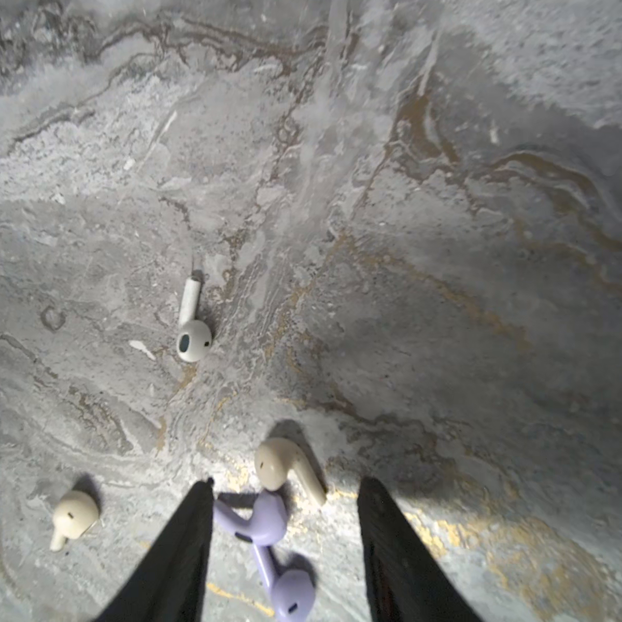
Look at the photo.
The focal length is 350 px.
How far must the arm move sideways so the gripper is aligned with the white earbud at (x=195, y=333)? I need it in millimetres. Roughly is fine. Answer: 34 mm left
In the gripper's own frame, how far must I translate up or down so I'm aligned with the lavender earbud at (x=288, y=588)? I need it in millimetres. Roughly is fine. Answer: 61 mm down
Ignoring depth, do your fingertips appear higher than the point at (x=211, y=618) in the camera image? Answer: yes
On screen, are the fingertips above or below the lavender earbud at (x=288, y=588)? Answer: above
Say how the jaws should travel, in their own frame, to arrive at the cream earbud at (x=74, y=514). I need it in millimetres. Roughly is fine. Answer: 90 mm left, 56 mm down, 34 mm forward
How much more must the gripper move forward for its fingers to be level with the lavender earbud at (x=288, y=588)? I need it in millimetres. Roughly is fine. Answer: 9 mm
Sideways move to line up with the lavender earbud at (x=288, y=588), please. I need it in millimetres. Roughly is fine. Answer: 2 mm right
